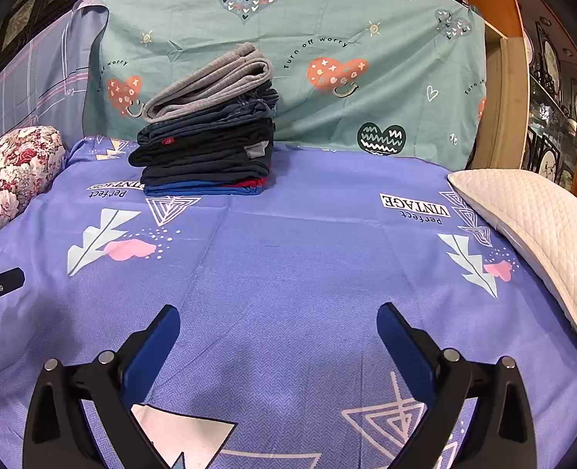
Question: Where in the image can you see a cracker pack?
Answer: No cracker pack visible

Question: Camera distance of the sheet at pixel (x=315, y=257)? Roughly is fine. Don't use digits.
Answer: Thirty centimetres

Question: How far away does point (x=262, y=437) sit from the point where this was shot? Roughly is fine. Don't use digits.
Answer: Twelve centimetres

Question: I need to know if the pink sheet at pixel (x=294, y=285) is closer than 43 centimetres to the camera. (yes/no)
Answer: No pink sheet in this image

